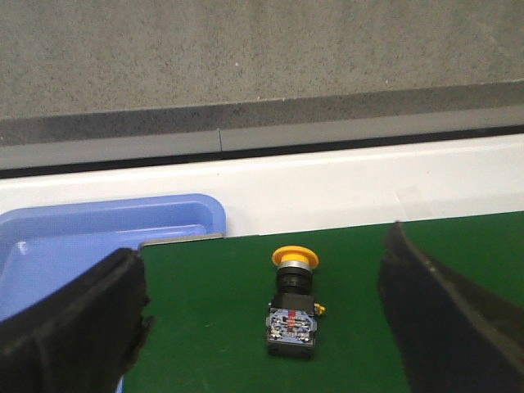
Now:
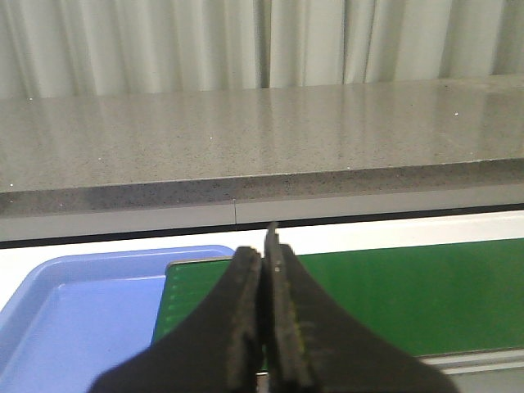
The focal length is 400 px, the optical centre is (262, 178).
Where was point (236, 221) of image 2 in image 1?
[221, 149]
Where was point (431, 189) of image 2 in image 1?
[459, 111]
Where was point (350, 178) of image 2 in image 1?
[362, 102]
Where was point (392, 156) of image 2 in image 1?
[418, 69]
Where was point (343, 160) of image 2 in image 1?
[356, 75]
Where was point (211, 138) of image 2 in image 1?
[185, 28]
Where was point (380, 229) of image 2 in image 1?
[391, 160]
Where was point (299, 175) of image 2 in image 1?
[299, 100]
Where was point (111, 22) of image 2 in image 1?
out of view
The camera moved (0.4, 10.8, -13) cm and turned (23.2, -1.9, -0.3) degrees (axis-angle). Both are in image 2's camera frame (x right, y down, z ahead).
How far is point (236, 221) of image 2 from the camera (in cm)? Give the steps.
Same point in image 1: (221, 149)
Lens distortion: small
Corrected for the turn = (221, 149) rotated by (-23.2, 1.9, 0.3) degrees = (232, 316)
Shift in y = 316 − 221 = 95 px
Pixels from centre = 316 − 178 = 138 px
Depth = (focal length × move down − pixels from centre × move ahead) ÷ shift = (400 × 10.8 − 138 × (-13)) ÷ 95 = (4320 − (-1794)) ÷ 95 = 6114 ÷ 95 = 64.4 cm
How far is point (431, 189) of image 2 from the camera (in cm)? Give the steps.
Same point in image 1: (459, 111)
Lens distortion: small
Corrected for the turn = (459, 111) rotated by (-23.2, 1.9, 0.3) degrees = (479, 277)
Shift in y = 277 − 189 = 88 px
Pixels from centre = 277 − 178 = 99 px
Depth = (focal length × move down − pixels from centre × move ahead) ÷ shift = (400 × 10.8 − 99 × (-13)) ÷ 88 = (4320 − (-1287)) ÷ 88 = 5607 ÷ 88 = 63.7 cm
